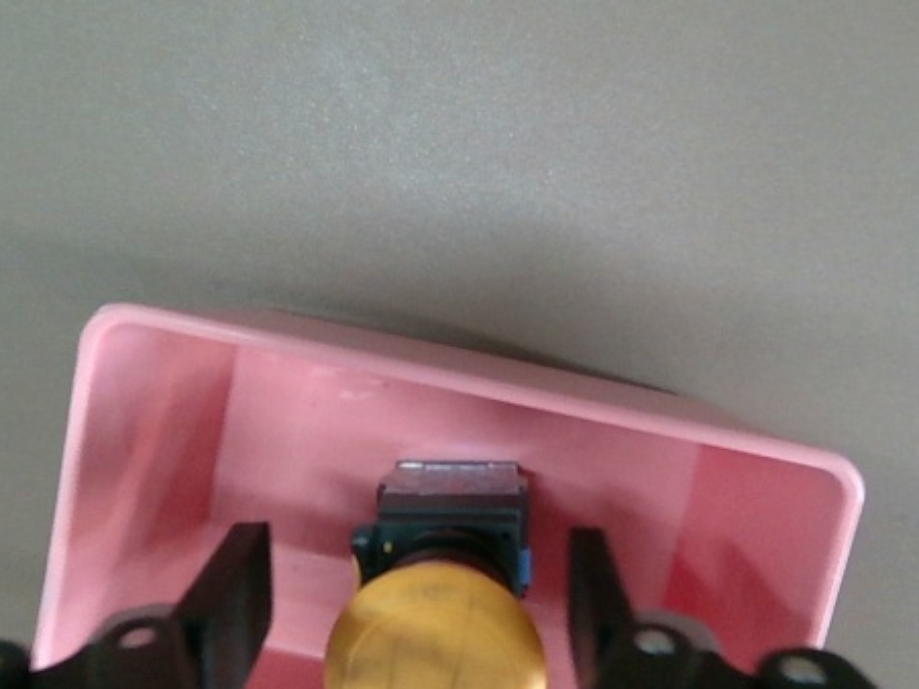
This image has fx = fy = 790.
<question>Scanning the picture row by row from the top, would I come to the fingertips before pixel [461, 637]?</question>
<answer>Yep.</answer>
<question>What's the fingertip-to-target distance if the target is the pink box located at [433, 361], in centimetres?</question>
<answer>Around 4.5 centimetres to the pink box located at [433, 361].</answer>
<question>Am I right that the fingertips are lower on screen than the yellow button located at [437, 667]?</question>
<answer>Nope.</answer>
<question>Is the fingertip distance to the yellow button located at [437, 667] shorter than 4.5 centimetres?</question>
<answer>Yep</answer>
